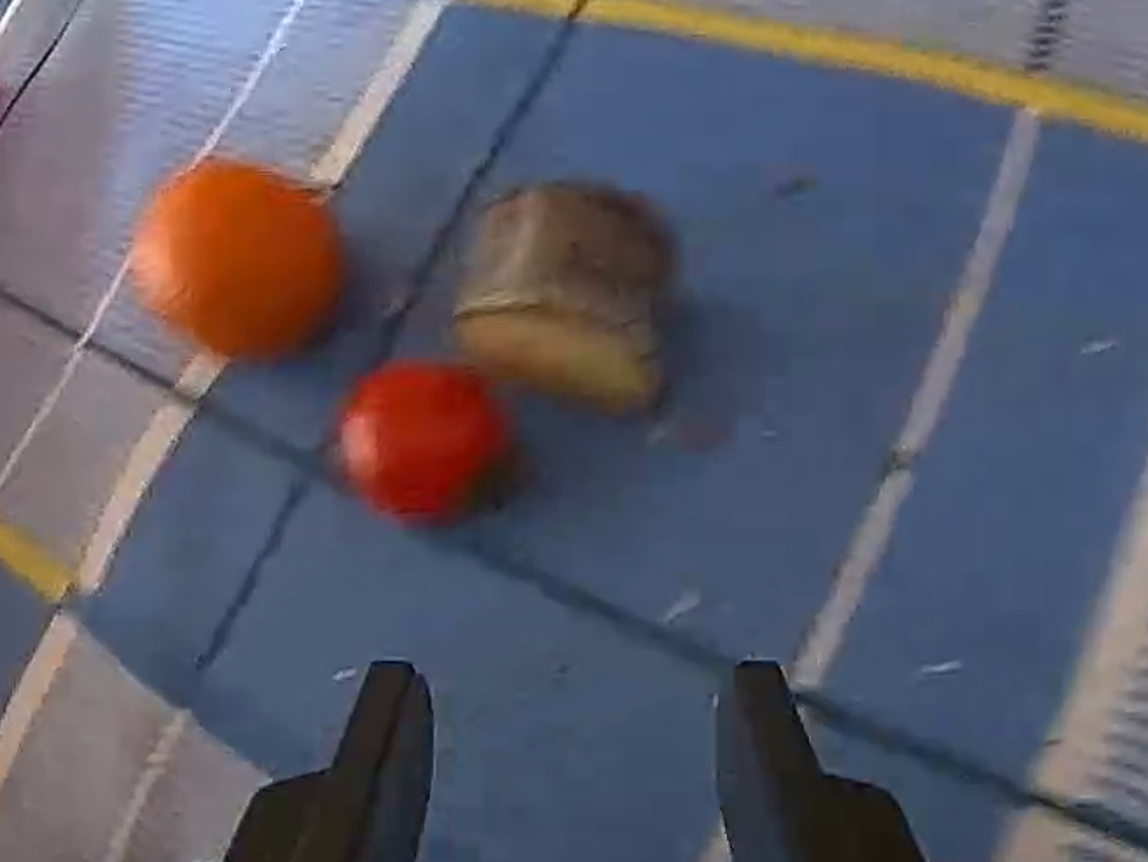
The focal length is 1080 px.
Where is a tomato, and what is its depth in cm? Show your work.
Location: (425, 436)
Opposite edges: (362, 499), (483, 378)
Size in pixels = √((483 − 362)² + (499 − 378)²) = 171 px
Real size ≈ 2.7 cm
Distance = focal length × real size ÷ size in pixels = 1080 × 2.7 ÷ 171 = 17.1 cm
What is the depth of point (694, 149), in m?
0.192
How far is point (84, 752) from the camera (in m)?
0.184
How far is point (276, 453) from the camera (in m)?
0.197
